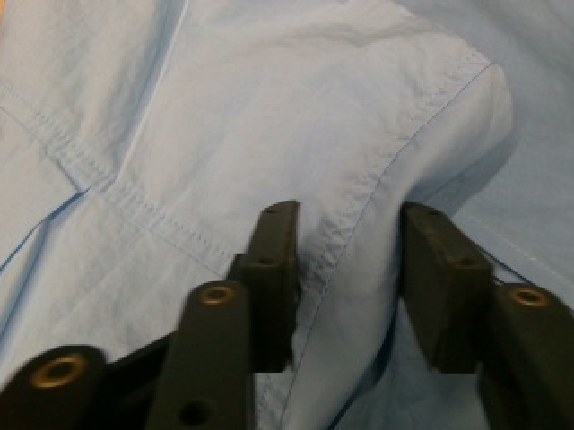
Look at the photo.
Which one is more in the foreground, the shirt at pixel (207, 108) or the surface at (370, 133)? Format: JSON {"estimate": "surface at (370, 133)"}
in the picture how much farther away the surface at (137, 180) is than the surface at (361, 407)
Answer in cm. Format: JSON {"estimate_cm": 3.7}
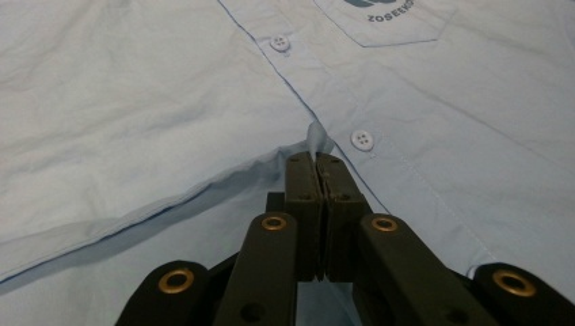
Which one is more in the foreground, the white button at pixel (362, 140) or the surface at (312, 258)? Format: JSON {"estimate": "surface at (312, 258)"}
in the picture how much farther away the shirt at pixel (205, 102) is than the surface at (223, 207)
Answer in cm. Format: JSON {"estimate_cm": 2.4}
